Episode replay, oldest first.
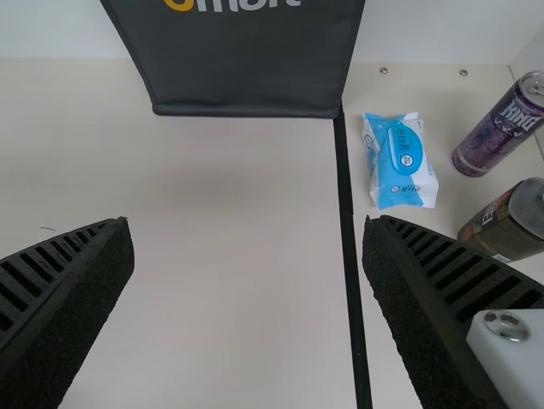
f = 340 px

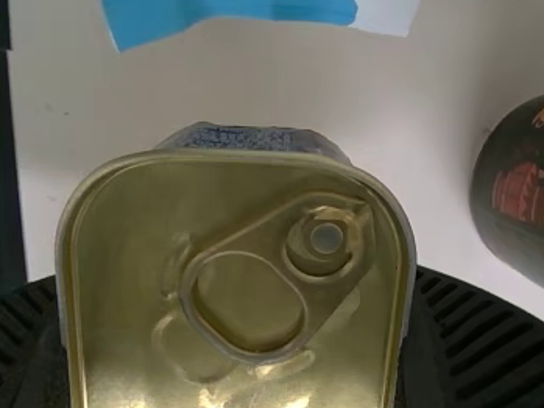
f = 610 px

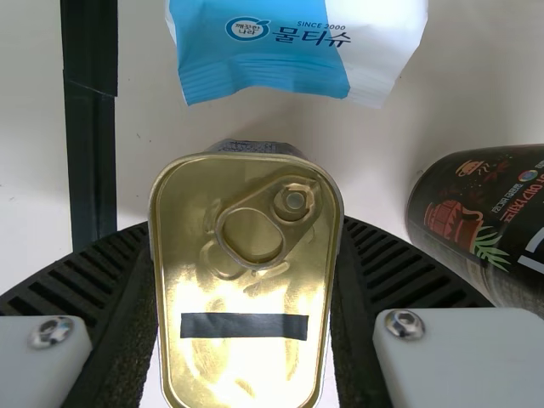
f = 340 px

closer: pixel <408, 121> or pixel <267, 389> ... pixel <267, 389>
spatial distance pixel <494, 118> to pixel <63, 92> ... 200 mm
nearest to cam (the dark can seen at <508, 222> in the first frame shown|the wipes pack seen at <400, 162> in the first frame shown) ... the dark can
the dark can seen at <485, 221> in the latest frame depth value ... 117 mm
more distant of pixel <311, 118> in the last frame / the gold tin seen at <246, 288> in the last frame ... pixel <311, 118> in the last frame
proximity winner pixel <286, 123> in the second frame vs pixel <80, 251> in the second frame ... pixel <80, 251> in the second frame
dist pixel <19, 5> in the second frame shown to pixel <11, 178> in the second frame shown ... 47 mm
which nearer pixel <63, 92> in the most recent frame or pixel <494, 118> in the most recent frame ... pixel <63, 92> in the most recent frame
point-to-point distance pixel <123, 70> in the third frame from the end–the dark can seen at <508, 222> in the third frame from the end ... 609 mm
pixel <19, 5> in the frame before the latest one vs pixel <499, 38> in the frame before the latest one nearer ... pixel <19, 5> in the frame before the latest one
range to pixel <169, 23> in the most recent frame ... 101 mm
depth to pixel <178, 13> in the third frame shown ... 95 mm
